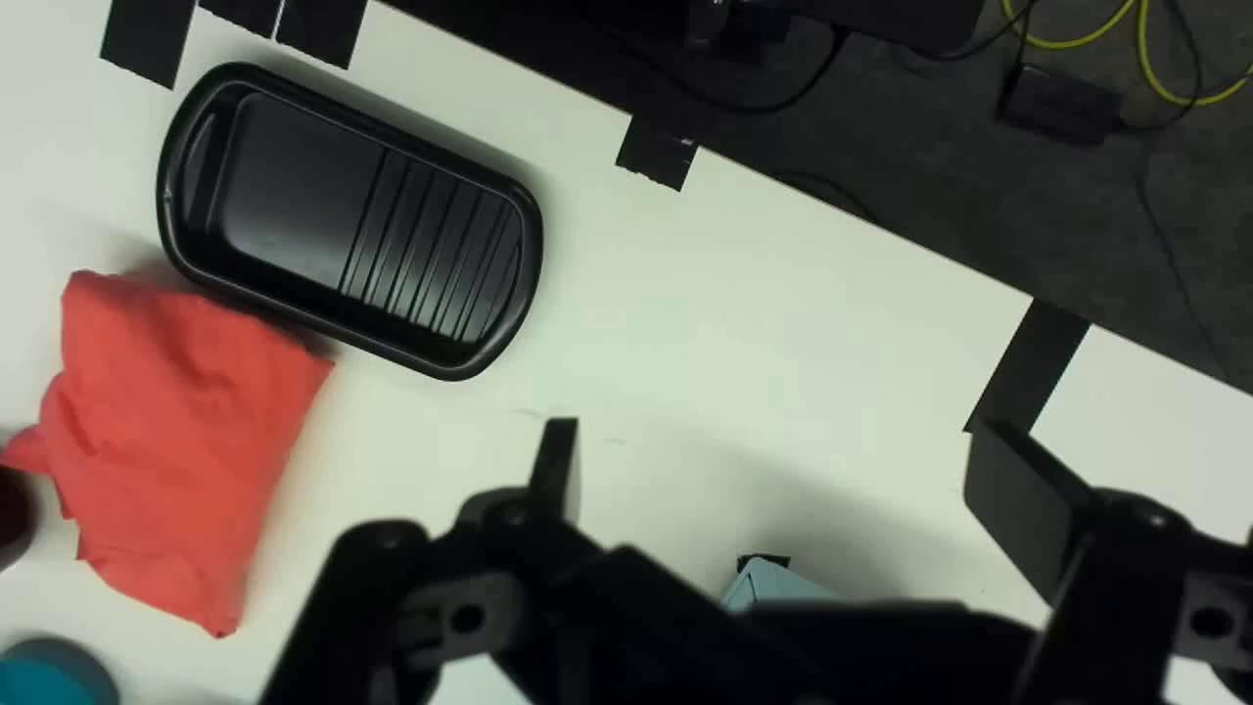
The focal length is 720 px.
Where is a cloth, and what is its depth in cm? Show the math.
Pixel: (180, 395)
Endpoints: (43, 401), (271, 491)
Size in the image = √((271 − 43)² + (491 − 401)²) = 245 px
Actual size ≈ 16.6 cm
Depth = focal length × actual size / size in the image = 720 × 16.6 / 245 = 48.8 cm
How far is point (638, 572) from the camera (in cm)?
9.4
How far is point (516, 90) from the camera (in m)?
0.485
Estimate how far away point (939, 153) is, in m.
1.261
